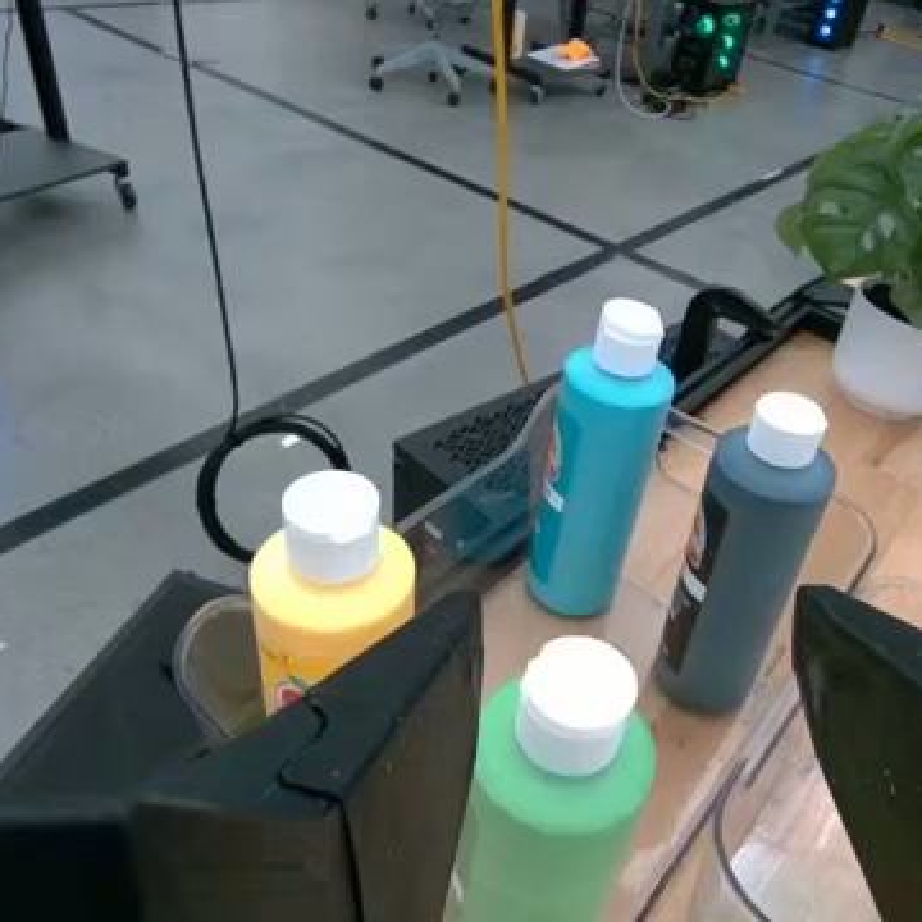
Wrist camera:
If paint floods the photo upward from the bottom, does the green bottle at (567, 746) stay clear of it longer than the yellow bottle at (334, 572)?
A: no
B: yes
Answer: A
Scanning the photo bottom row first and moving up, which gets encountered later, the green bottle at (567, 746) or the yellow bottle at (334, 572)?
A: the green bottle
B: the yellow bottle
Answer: B
